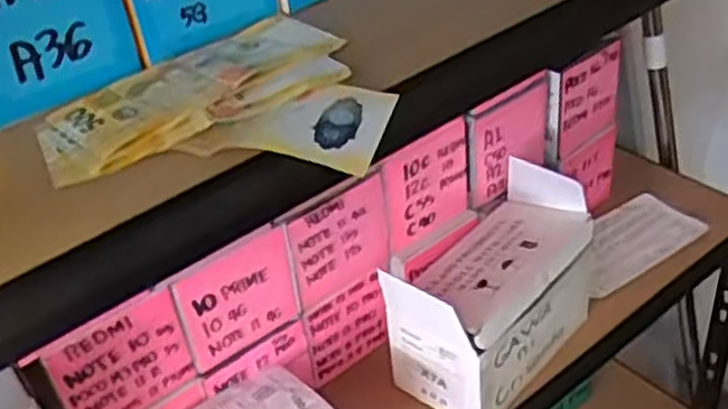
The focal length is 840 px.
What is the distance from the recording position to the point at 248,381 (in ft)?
2.15

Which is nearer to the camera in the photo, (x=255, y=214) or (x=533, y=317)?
(x=255, y=214)

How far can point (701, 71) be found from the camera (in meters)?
1.20

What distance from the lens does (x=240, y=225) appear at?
394 millimetres

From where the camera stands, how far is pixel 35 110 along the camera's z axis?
0.45 m

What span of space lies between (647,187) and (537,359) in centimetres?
30.7

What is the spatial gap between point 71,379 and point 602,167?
557mm

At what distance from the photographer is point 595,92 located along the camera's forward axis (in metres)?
0.80

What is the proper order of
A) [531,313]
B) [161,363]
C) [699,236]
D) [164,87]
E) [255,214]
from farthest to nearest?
[699,236]
[531,313]
[161,363]
[164,87]
[255,214]

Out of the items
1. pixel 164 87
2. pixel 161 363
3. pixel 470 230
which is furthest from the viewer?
pixel 470 230

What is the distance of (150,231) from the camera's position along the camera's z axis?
380 mm

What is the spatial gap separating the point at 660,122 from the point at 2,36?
0.74 m

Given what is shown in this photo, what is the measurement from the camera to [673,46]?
44.62 inches

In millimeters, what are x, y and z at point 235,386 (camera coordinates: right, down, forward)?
(-99, 141, 650)

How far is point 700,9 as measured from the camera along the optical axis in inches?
41.72

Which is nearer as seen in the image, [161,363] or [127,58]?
[127,58]

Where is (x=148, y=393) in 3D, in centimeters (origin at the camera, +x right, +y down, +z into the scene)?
(-15.4, 13.5, 60.1)

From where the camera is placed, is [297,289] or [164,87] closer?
[164,87]

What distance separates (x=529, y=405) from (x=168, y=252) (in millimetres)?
444

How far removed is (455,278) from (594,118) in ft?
0.81

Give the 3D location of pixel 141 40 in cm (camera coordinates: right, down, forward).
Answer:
(-12.4, -9.1, 47.6)

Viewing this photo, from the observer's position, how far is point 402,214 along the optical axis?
2.302ft

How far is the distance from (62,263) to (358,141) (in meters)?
0.14
